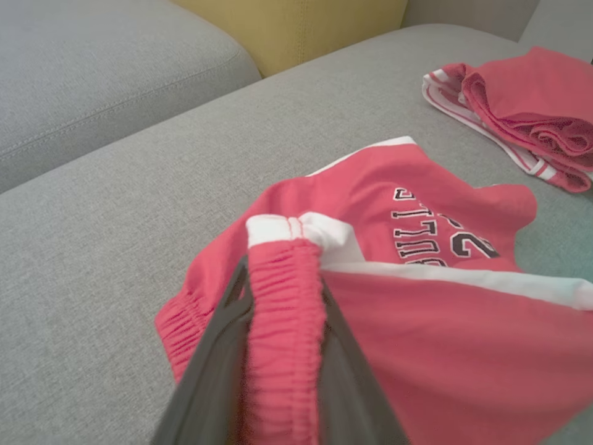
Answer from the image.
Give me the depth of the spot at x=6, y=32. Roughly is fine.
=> 43cm.
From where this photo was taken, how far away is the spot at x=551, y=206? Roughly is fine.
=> 24cm.
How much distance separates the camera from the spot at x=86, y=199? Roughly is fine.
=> 23cm.
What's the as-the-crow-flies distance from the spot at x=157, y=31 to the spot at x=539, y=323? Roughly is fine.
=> 59cm.
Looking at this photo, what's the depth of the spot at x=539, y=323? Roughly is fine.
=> 14cm.
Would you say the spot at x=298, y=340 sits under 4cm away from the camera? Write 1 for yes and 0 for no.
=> 0
